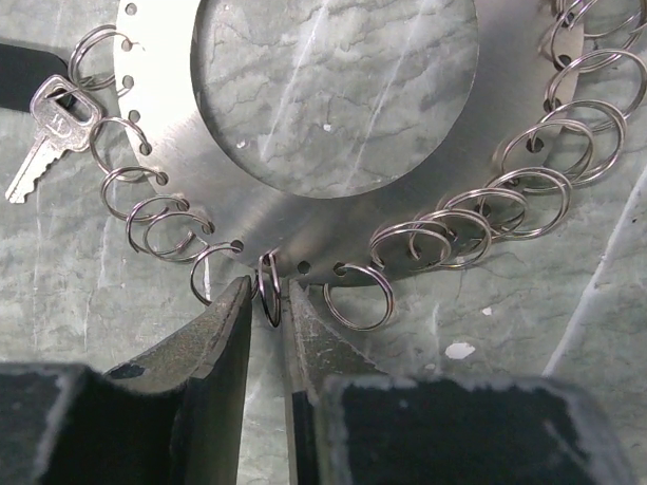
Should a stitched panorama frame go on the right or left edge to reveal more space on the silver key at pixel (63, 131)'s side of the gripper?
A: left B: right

A

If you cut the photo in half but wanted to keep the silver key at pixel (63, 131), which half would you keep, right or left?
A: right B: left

B

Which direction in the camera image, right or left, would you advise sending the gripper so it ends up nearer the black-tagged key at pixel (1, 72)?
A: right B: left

B

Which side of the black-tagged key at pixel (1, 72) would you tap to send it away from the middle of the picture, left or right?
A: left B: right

B

